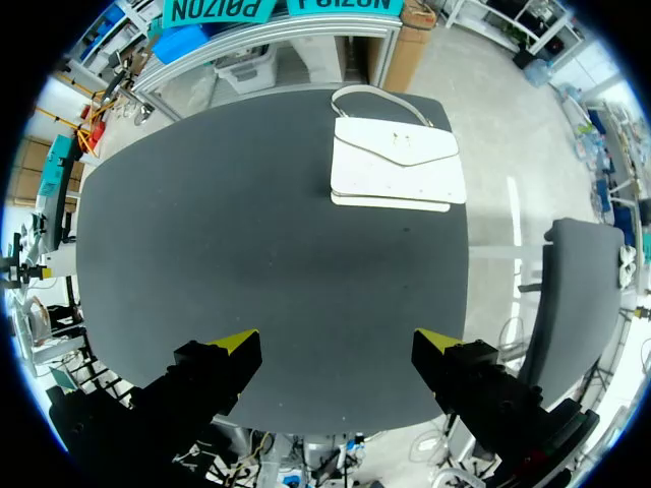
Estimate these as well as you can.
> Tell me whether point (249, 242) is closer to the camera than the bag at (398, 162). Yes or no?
no
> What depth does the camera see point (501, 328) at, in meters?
Estimated at 1.061 meters.
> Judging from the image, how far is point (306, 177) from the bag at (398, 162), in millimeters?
That's roughly 146 millimeters.
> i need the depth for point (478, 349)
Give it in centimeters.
Around 7.0 centimeters.
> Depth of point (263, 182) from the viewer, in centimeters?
I'd say 32.8 centimeters.
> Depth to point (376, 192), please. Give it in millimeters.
Roughly 266 millimeters.
